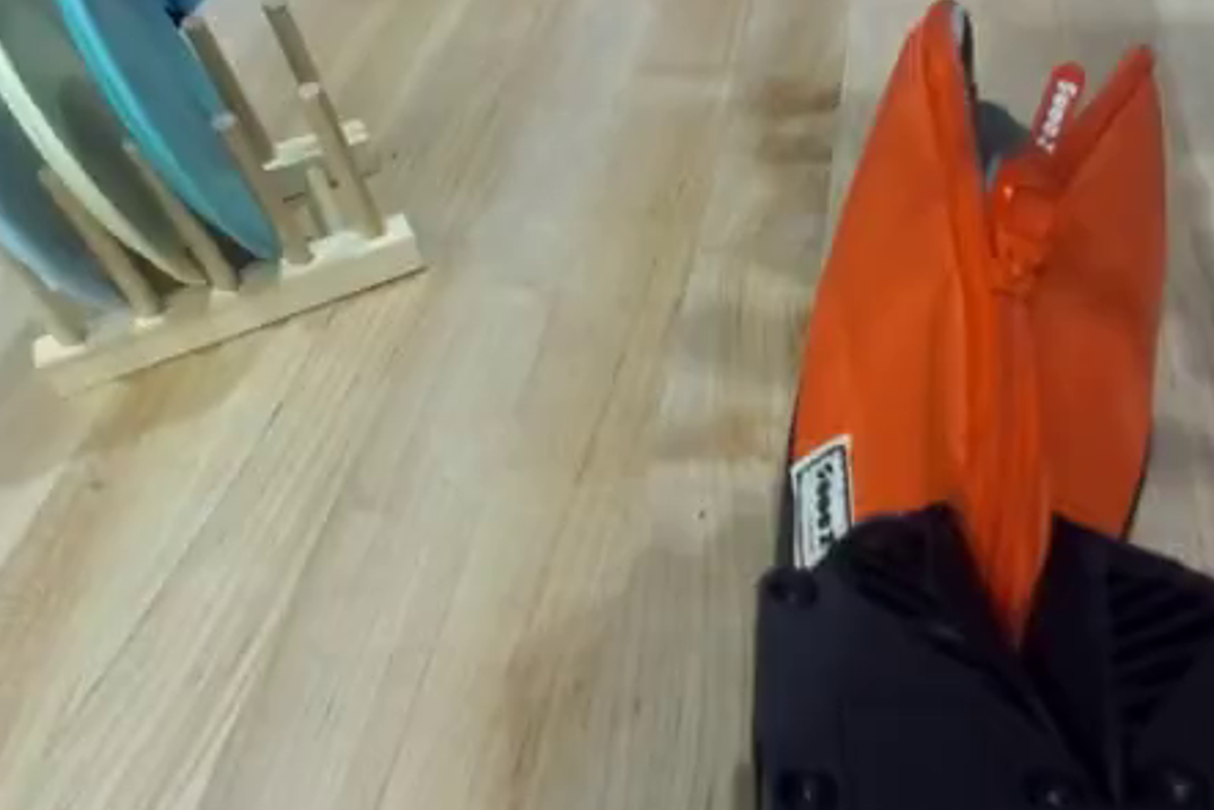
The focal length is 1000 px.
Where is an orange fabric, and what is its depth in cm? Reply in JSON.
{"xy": [984, 311], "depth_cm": 20.3}
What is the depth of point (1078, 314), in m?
0.217
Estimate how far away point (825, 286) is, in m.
0.245
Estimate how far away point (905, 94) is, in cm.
23.7
